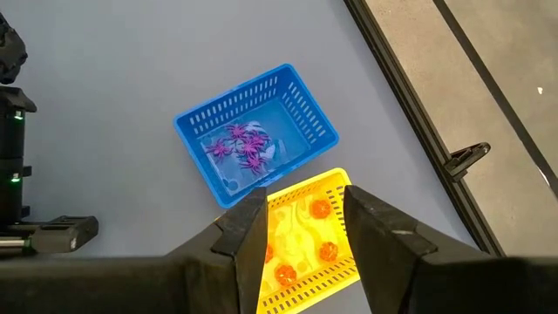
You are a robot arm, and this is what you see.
Q1. Does the yellow tray at [299, 232] need to move down or up in the image so that it reaches the blue tray at [272, 110]?
A1. Up

Q2. Moving the gripper 40 centimetres ahead, are its fingertips carried past the yellow tray at [299, 232]? Answer yes or no.
A2. Yes

Q3. Along the horizontal axis, is the blue tray at [272, 110] left of the end effector? Answer yes or no.
A3. Yes

